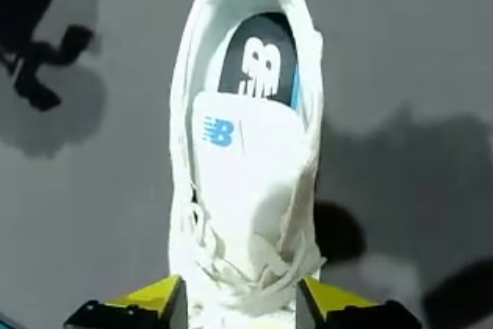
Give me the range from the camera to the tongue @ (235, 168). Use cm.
17.9cm from the camera.
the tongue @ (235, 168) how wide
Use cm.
It's about 5.4cm across.
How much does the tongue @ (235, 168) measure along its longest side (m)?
Roughly 0.099m.
